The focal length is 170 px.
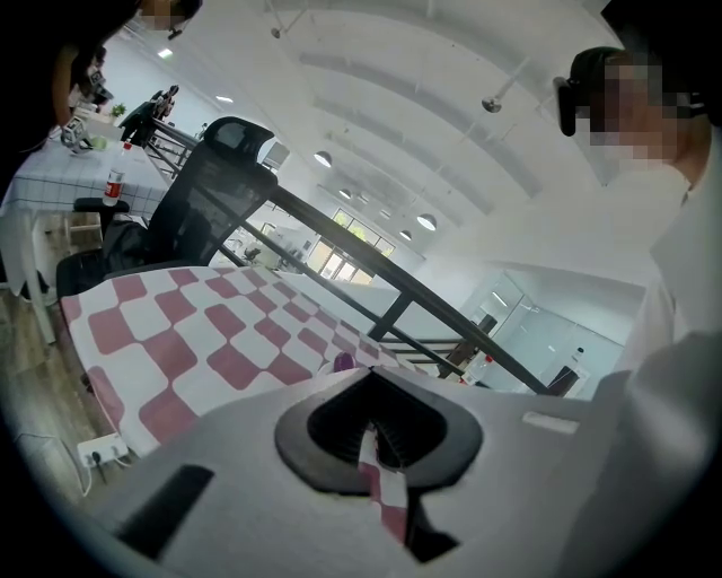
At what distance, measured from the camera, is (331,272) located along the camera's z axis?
5.991m

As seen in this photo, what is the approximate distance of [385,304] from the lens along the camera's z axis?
2127mm

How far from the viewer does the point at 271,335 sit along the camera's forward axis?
36.9 cm

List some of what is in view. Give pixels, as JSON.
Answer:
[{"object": "black office chair", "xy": [216, 181]}]

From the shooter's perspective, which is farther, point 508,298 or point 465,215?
point 465,215

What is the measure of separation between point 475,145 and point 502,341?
4.152m

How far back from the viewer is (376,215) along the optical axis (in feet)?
18.774

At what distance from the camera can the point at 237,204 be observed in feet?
1.640

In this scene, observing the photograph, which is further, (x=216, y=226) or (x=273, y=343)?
(x=216, y=226)

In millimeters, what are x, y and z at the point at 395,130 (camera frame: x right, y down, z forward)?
(642, -3360, 2846)

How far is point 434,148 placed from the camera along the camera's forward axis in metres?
2.770

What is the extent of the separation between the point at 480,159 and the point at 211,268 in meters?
3.984

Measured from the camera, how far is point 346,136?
11.596 ft

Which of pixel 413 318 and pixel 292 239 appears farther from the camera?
pixel 292 239

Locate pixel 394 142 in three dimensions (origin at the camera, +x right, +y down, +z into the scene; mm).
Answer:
(666, -3332, 3199)

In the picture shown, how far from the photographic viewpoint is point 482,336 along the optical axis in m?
0.732

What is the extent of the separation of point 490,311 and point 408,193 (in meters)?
3.762

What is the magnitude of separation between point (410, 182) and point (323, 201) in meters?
3.132
